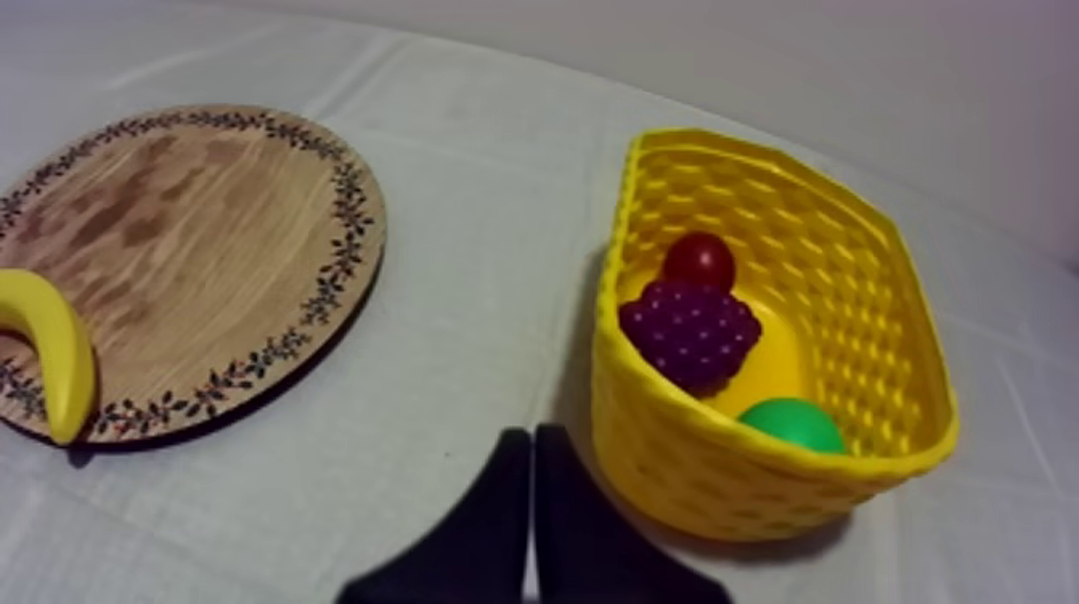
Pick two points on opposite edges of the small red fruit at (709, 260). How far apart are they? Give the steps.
Real size ≈ 4.2 cm
Edges: (667, 252), (733, 266)
Size in pixels = √((733 - 667)² + (266 - 252)²) = 67 px
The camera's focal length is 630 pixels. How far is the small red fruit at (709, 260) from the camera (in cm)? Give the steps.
Depth = focal length · real size / size in pixels = 630 · 4.2 / 67 = 39.5 cm
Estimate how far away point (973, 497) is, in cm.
33.7
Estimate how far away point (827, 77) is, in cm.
56.3
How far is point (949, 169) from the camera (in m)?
0.593
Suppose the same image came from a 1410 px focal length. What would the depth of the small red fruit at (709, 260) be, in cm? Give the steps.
Depth = focal length · real size / size in pixels = 1410 · 4.2 / 67 = 88.4 cm
